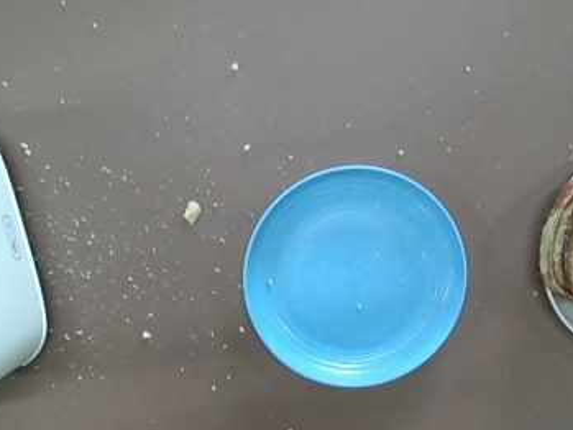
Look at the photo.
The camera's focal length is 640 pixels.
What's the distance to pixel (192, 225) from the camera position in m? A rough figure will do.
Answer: 0.58 m
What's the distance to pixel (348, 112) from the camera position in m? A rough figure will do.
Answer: 0.57 m
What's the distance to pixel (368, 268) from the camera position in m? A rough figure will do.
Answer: 0.57 m
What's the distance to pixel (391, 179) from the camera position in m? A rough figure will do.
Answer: 0.56 m
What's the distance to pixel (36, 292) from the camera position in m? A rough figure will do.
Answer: 0.56 m
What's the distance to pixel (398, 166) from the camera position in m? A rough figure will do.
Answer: 0.58 m
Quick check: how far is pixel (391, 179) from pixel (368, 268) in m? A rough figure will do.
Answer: 0.08 m
